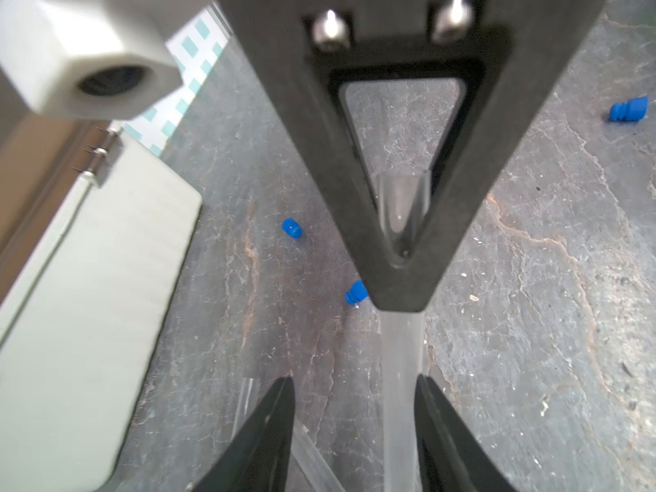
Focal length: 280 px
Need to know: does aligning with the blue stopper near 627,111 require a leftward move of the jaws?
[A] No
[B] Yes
A
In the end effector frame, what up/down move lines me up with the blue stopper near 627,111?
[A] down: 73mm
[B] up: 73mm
B
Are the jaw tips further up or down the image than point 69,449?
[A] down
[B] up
B
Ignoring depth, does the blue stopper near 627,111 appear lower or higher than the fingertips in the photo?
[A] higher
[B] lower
A
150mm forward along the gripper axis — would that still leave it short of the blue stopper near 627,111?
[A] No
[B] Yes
B
